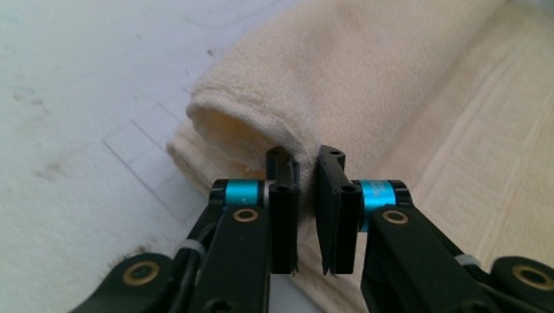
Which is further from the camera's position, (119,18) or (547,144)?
(119,18)

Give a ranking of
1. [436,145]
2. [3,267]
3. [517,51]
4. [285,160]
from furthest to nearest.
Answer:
[517,51] > [436,145] > [3,267] > [285,160]

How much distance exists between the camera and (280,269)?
0.270 ft

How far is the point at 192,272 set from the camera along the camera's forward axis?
2.37 inches

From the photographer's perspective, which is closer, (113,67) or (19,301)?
(19,301)

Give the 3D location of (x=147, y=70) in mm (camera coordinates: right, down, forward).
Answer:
(-90, -59, 200)

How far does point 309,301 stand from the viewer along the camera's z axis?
0.412 ft

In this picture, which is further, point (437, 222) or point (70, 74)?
point (70, 74)

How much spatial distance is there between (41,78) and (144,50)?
67mm

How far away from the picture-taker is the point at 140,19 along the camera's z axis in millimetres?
234

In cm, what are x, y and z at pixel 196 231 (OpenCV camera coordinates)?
(-2.0, 1.9, 7.2)

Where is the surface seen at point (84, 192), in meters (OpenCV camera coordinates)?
(-0.096, 0.018, 0.144)

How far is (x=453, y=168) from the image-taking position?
6.90 inches

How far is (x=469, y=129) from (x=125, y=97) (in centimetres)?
22.7

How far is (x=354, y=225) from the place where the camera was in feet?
0.259

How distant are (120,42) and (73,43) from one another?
32 mm

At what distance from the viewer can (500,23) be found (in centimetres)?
27.9

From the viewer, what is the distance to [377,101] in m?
0.155

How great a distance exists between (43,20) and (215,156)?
204mm

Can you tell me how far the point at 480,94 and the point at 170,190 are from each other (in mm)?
228

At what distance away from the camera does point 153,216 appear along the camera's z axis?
14.1cm

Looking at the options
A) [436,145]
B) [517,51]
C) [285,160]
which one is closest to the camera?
[285,160]
